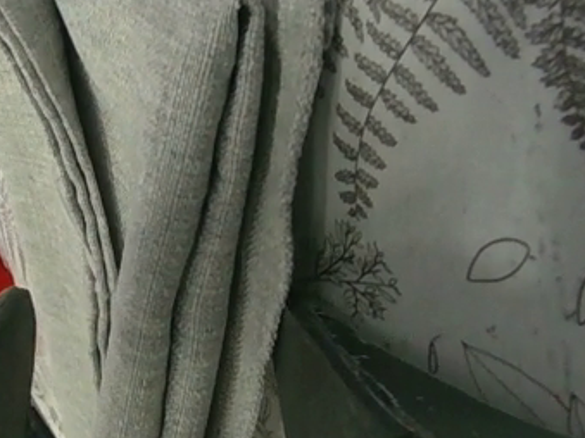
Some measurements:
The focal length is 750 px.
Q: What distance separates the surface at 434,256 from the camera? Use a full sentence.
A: The surface at 434,256 lies at roughly 0.114 metres from the camera.
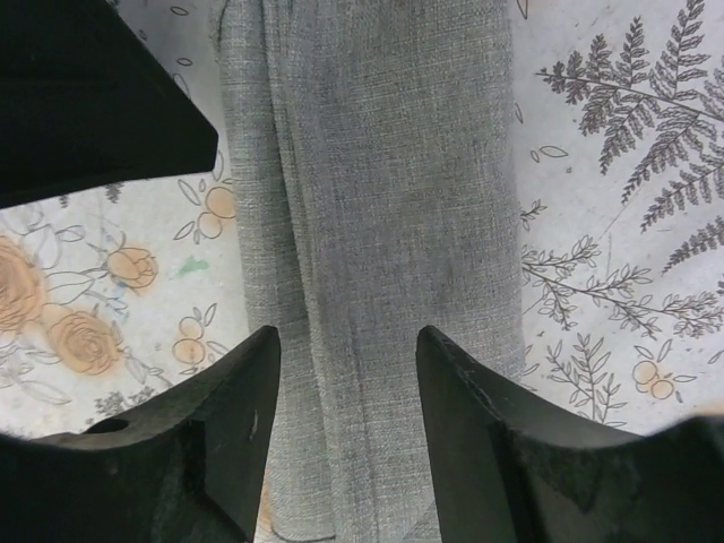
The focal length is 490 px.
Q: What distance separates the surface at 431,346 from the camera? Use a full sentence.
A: The surface at 431,346 lies at roughly 0.125 metres from the camera.
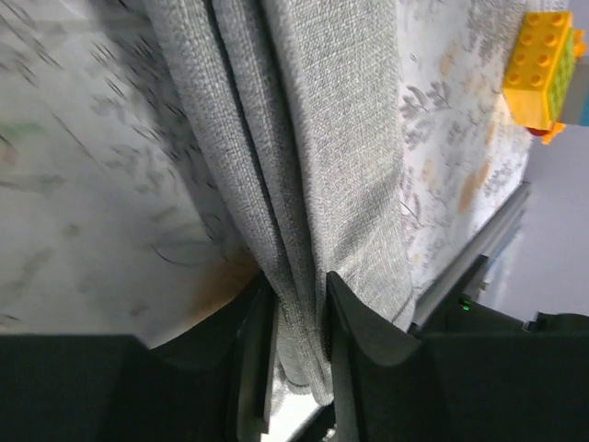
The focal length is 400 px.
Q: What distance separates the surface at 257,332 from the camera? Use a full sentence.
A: The surface at 257,332 lies at roughly 0.103 metres from the camera.
